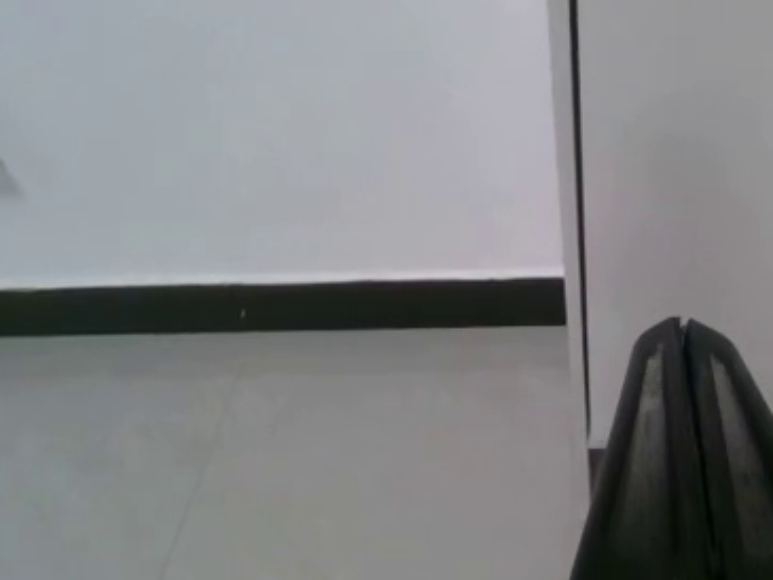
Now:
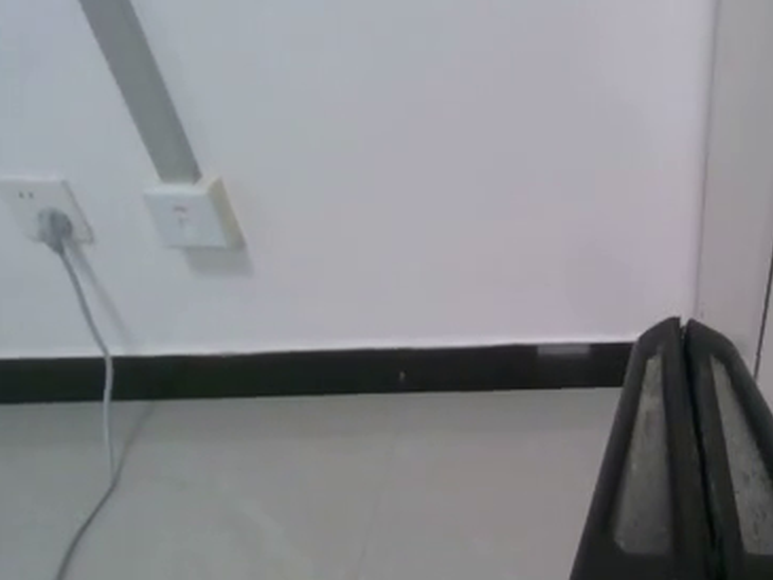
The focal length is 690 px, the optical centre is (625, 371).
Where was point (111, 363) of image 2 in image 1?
out of view
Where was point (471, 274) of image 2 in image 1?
[292, 202]
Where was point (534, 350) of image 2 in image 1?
[385, 289]
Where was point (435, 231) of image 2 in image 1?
[236, 151]
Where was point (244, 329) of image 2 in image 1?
[35, 262]
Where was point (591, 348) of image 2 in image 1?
[452, 287]
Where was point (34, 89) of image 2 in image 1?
out of view
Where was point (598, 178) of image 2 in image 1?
[427, 87]
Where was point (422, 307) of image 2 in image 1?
[242, 240]
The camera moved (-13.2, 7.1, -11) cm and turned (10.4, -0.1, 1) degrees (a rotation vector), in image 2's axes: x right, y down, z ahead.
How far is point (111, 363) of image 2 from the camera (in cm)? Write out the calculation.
Match in image 1: out of view, so can't triangulate
Depth by eye ≈ 75.6 cm
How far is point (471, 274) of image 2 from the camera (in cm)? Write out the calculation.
Match in image 1: (292, 202)
Lens distortion: small
Corrected for the turn = (292, 202) rotated by (-10.4, 0.1, -1) degrees = (300, 336)
Parallax in x = 300 - 471 = -171 px
Pixels from centre = 300 - 625 = -325 px
Depth = (focal length * move right - pixels from centre * move ahead) / parallax = (690 * (-13.2) - (-325) * (-11)) / (-171) = (-9108 - 3575) / (-171) = -12683 / (-171) = 74.2 cm
